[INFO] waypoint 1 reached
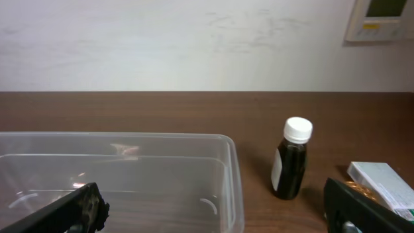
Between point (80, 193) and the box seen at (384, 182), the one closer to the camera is point (80, 193).
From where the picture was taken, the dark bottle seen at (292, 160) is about twenty-seven centimetres away.
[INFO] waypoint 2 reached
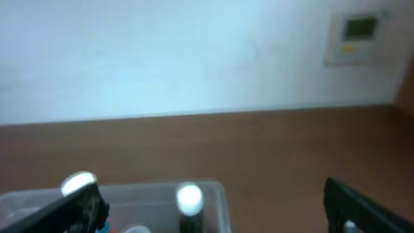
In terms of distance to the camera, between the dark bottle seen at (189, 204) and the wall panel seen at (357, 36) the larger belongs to the wall panel.
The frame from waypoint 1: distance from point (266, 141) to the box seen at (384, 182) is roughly eighteen centimetres
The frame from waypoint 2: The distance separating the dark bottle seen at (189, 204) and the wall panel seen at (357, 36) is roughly sixty-one centimetres.
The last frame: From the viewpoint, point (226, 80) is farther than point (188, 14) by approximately nine centimetres.
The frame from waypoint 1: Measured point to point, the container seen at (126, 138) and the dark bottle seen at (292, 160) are twenty-one centimetres apart.
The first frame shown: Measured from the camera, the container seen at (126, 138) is twenty-six centimetres away.
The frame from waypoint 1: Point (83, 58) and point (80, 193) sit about sixty-four centimetres from each other.
